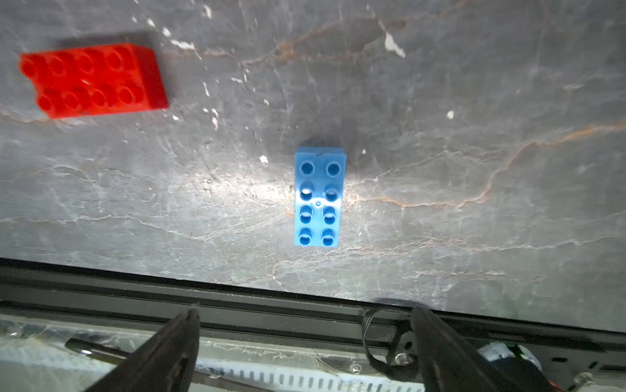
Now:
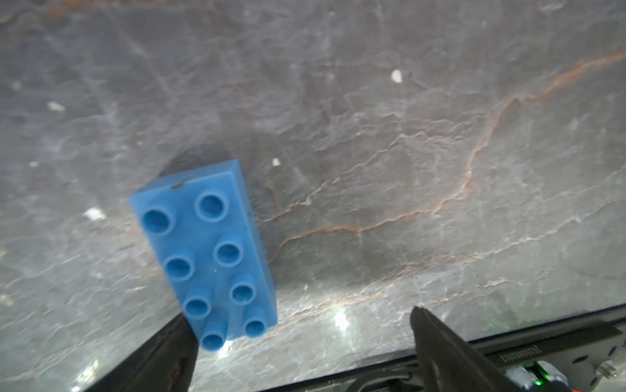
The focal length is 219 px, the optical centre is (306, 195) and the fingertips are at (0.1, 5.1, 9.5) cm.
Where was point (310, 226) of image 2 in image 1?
[373, 195]
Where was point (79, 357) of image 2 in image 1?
[227, 236]
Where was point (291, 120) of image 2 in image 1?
[379, 129]
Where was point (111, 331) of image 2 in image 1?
[247, 226]
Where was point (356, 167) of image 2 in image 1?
[411, 165]
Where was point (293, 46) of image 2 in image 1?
[391, 89]
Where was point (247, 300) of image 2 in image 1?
[330, 224]
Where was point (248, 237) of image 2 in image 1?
[342, 191]
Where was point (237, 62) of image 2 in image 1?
[359, 93]
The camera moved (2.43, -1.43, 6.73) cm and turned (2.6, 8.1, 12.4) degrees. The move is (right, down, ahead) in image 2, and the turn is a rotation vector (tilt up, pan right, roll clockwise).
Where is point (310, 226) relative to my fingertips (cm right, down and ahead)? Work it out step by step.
Match in image 1: (373, 195)
Lens distortion: small
Corrected for the turn = (373, 195) rotated by (-2.6, -8.1, -12.4) degrees = (340, 194)
Parallax in y = 194 - 226 = -32 px
Pixels from centre = 194 - 195 = -1 px
Depth = (focal length · move down - pixels from centre · move ahead) / parallax = (219 · (-1.43) - (-1) · 6.73) / (-32) = (-313.17 - (-6.73)) / (-32) = -306.44 / (-32) = 9.6 cm
Right of the camera = (x - centre x) · depth / focal length = (310 - 306) · 9.6 / 219 = 0.2 cm
Down from the camera = (y - centre y) · depth / focal length = (226 - 195) · 9.6 / 219 = 1.4 cm
From the fingertips = (right, down, depth) - fingertips = (0.2, 1.4, 9.6) - (0.1, 5.1, 9.5) = (0.1, -3.7, 0.1) cm
Would closing now pinch that exact spot? no
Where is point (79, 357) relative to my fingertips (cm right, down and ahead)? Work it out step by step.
Match in image 1: (227, 236)
Lens distortion: small
Corrected for the turn = (227, 236) rotated by (-2.6, -8.1, -12.4) degrees = (202, 270)
Parallax in x = 202 - 79 = 123 px
Pixels from centre = 202 - 306 = -104 px
Depth = (focal length · move right - pixels from centre · move ahead) / parallax = (219 · 2.43 - (-104) · 6.73) / 123 = (532.17 - (-699.92)) / 123 = 1232.09 / 123 = 10.0 cm
Right of the camera ≈ -10.4 cm
Down from the camera ≈ 6.9 cm
From the fingertips = (right, down, depth) - fingertips = (-10.4, 6.9, 10.0) - (0.1, 5.1, 9.5) = (-10.5, 1.8, 0.5) cm
Would closing now pinch that exact spot? no
